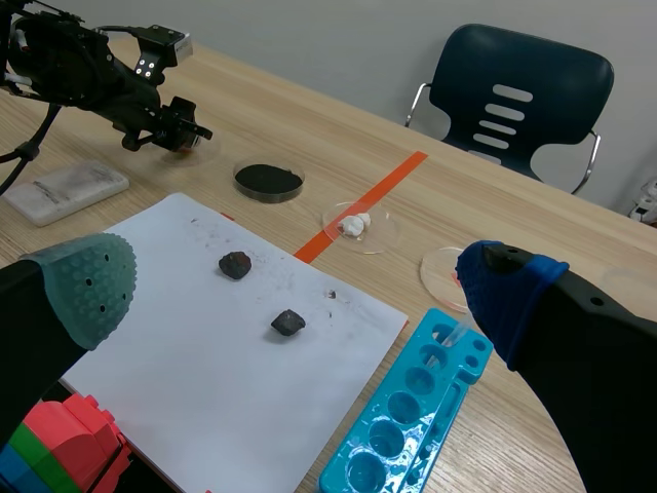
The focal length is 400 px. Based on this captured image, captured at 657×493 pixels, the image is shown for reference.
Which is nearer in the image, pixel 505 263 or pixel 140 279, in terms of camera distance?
pixel 505 263

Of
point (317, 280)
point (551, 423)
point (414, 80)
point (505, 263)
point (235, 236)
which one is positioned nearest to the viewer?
point (505, 263)

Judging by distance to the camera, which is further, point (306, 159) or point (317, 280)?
point (306, 159)

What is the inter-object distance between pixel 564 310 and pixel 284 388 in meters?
0.27

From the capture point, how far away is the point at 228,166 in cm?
53.0

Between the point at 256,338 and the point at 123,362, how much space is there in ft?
0.34

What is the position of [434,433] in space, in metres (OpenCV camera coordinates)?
(0.071, 0.135, 0.284)

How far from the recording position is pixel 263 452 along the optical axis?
0.904 feet

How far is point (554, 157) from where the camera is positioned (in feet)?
4.02

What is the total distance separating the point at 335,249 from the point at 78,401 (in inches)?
10.67

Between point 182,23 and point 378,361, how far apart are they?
5.001 feet

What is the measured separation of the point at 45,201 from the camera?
415 mm

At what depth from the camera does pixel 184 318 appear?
34.7 cm

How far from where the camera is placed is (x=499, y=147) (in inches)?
49.78

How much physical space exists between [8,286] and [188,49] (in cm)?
44.7

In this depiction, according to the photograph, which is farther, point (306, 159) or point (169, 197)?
point (306, 159)

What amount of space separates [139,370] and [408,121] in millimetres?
1032

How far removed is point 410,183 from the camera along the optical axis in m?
0.57

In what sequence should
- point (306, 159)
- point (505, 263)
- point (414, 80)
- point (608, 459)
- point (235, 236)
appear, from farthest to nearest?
point (414, 80)
point (306, 159)
point (235, 236)
point (505, 263)
point (608, 459)

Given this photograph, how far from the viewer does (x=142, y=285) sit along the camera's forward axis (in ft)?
1.20

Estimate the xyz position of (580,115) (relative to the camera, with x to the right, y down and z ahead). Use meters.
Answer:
(0.641, -0.337, 1.037)

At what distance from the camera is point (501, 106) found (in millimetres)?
1130

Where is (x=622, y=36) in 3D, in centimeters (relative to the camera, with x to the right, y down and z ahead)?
(70.3, -50.9, 96.9)
